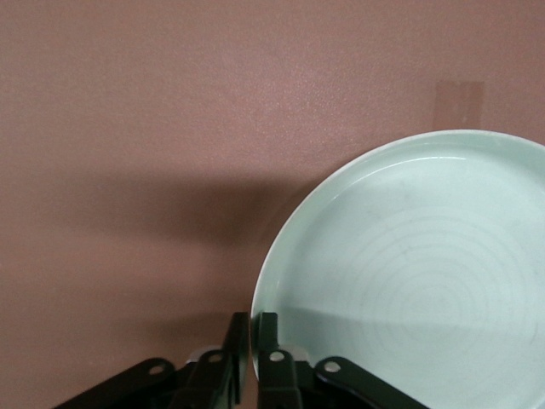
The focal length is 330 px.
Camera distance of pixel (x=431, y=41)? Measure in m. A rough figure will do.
0.15 m
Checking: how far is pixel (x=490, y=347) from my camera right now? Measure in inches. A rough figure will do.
7 in
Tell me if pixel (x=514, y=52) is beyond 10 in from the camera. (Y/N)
N
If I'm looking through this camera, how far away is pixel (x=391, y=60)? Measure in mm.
151 mm
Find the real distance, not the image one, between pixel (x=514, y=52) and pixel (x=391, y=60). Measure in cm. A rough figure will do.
6 cm
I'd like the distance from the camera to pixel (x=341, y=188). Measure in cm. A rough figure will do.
16 cm
